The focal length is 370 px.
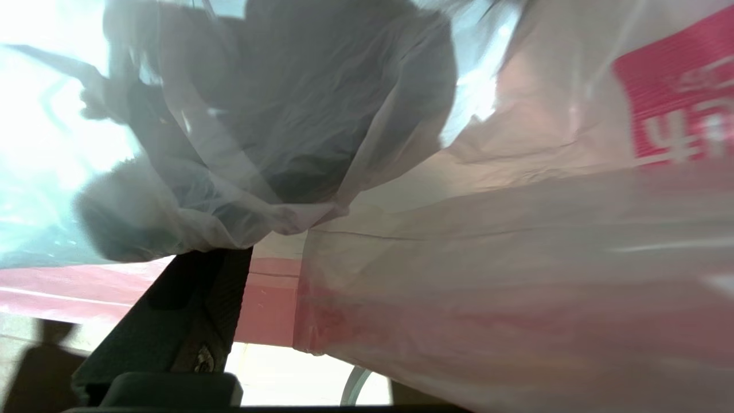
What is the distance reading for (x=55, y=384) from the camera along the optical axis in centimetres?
36.3

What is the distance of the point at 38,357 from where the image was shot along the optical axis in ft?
1.172

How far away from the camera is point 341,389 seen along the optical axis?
1.315 ft

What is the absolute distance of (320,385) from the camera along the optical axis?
39.8 cm

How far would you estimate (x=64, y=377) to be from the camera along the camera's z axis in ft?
1.191

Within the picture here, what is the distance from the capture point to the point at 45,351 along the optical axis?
358 mm

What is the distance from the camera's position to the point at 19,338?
0.352 meters

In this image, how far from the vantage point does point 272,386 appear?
0.387m
